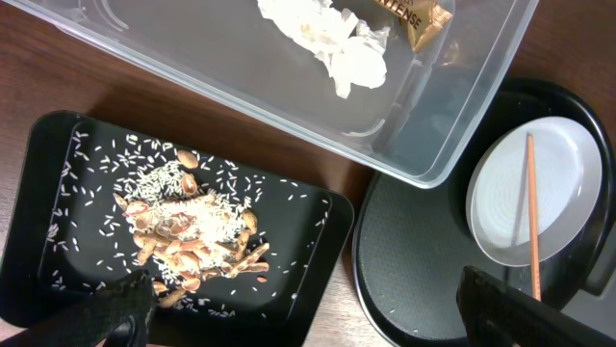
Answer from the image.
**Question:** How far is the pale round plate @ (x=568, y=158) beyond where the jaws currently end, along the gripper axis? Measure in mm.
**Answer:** Looks like 286 mm.

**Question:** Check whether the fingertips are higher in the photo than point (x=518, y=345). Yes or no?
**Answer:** Yes.

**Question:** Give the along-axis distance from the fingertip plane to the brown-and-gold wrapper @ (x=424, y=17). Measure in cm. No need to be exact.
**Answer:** Looks like 24 cm.

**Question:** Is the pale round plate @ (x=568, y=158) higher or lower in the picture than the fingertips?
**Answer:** The pale round plate @ (x=568, y=158) is higher in the picture.

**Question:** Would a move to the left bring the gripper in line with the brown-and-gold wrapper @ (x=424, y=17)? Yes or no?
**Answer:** no

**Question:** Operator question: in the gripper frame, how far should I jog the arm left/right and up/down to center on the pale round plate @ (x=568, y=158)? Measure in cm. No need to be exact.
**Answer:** It's 32 cm right and 8 cm down in the gripper's frame.

